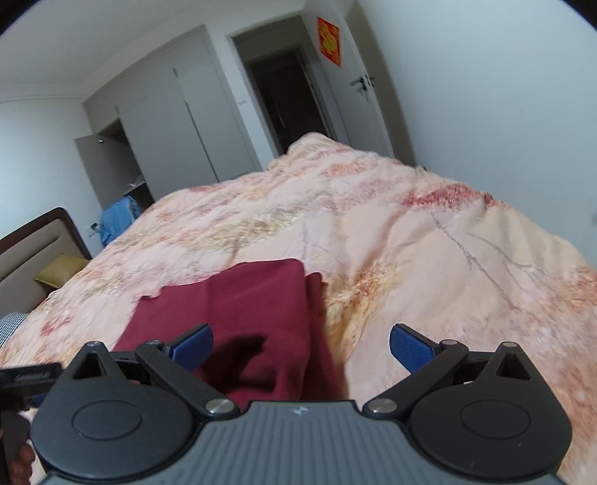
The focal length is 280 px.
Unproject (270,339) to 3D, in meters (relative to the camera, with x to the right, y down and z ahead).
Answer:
(-0.020, 0.052, 0.172)

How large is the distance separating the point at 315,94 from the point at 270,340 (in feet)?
14.718

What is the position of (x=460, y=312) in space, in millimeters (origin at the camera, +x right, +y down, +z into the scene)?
(117, 40, 179)

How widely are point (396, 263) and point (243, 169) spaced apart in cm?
280.6

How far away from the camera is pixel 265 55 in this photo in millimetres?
3190

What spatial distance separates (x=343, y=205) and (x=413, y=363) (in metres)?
0.378

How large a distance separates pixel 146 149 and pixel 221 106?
99.6 cm

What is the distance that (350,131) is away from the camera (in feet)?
8.741

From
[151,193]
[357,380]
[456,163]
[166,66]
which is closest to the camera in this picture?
[357,380]

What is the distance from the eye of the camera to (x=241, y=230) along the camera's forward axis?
589 millimetres

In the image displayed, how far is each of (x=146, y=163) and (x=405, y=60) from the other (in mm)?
2813

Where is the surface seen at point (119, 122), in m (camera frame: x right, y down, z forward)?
(-2.225, -1.643, 2.524)

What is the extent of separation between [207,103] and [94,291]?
8.279ft

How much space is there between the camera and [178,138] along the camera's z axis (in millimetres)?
2586

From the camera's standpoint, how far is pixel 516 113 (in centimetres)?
89.4

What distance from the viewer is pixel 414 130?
6.769 ft

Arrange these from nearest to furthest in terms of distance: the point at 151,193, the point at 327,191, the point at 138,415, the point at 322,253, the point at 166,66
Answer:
1. the point at 138,415
2. the point at 322,253
3. the point at 327,191
4. the point at 166,66
5. the point at 151,193

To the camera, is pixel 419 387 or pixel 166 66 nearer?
pixel 419 387

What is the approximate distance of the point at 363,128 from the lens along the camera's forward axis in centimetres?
230.9

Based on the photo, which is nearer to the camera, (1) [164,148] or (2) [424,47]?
(2) [424,47]

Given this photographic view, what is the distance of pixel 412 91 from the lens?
178.9cm

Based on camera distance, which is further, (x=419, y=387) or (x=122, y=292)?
(x=122, y=292)

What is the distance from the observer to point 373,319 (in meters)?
0.224
